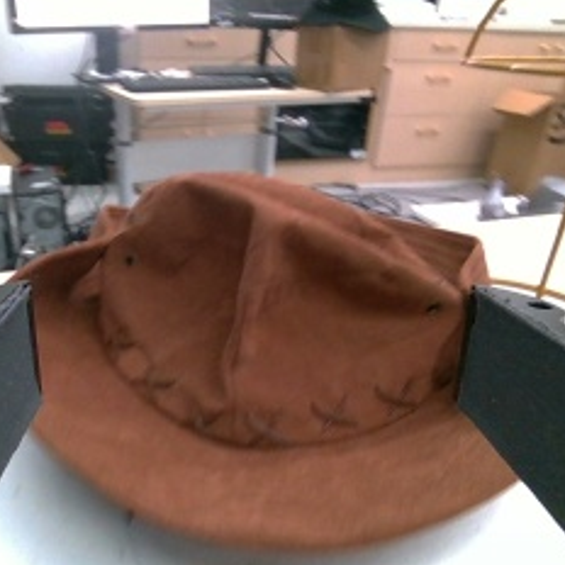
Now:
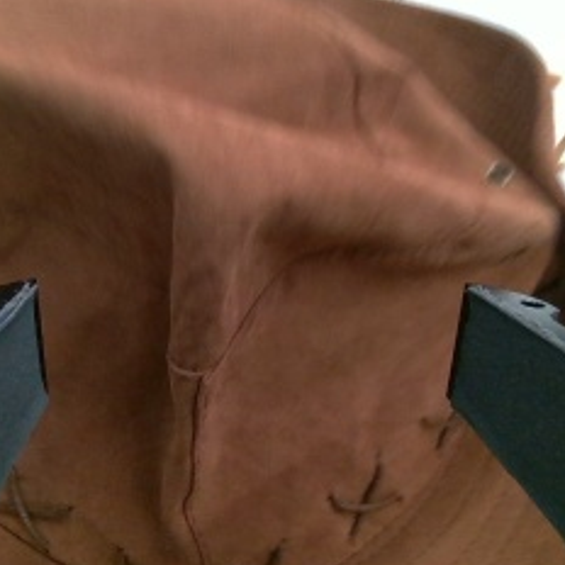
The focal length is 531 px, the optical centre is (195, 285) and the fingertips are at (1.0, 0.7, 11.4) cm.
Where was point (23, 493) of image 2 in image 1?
[153, 375]
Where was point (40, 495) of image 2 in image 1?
[162, 375]
